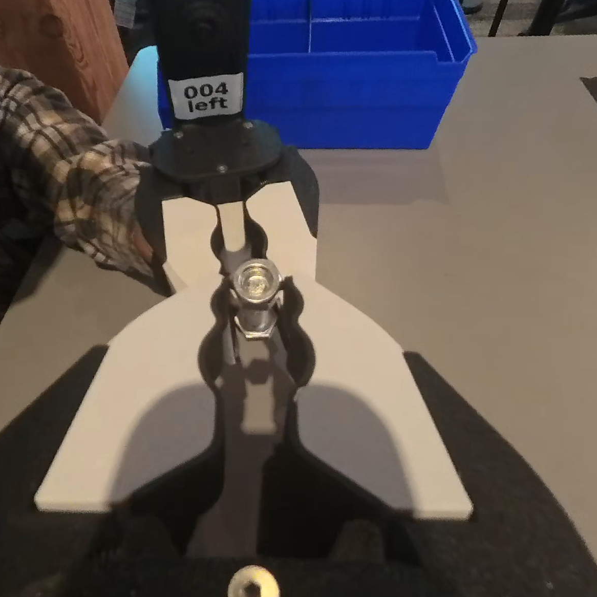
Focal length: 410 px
- the blue divided bin at (350, 100) z distance from camera: 16.0 inches
- farther of the nut at (257, 331) and the spot at (469, 35): The spot at (469, 35)
- lens-to-spot at (527, 313) distance: 13.4 inches
- the spot at (46, 249) camera depth: 14.3 inches
- the spot at (504, 87) or the spot at (460, 45) farther away: The spot at (504, 87)
- distance from camera to the spot at (398, 516): 2.5 inches
- distance from camera to the spot at (325, 242): 15.0 inches
